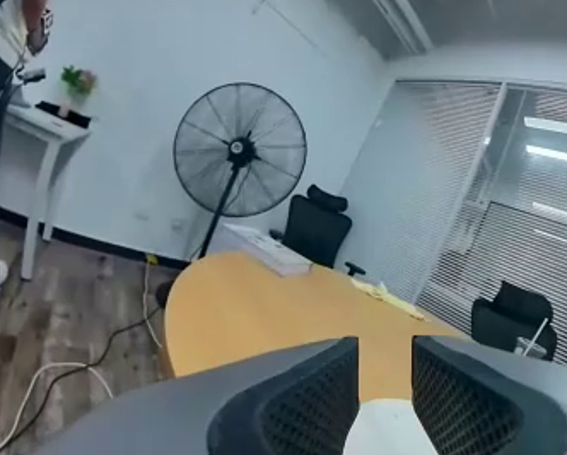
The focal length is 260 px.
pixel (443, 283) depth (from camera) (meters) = 1.36
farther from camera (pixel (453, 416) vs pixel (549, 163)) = pixel (549, 163)
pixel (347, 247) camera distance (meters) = 2.01
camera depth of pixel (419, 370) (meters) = 0.09
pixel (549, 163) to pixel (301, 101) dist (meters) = 1.91
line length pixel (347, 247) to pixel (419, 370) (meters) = 1.97
